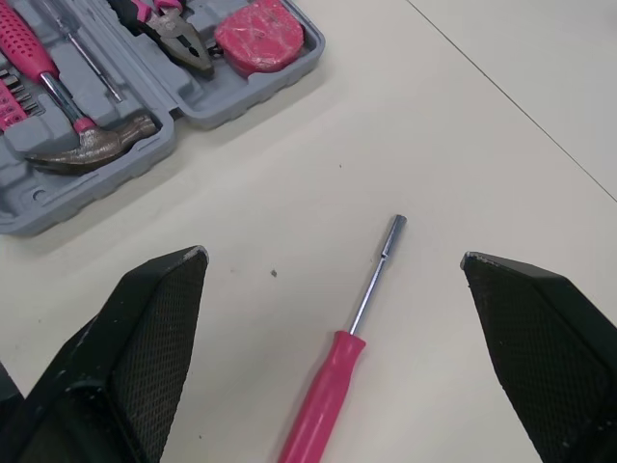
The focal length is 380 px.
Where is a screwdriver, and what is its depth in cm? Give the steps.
Pixel: (315, 420)
Edge pixels: (334, 336), (363, 348)
Size in pixels = sqrt((363 - 334)^2 + (348 - 336)^2) = 31 px
Actual size ≈ 1.8 cm
Distance from the camera = focal length * actual size / size in pixels = 380 * 1.8 / 31 = 22.1 cm
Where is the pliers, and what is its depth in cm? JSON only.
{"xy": [161, 21], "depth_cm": 26.2}
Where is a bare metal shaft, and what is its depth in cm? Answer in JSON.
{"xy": [399, 221], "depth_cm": 25.0}
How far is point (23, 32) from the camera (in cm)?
24.4
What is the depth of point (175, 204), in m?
0.237
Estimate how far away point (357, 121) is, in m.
0.273
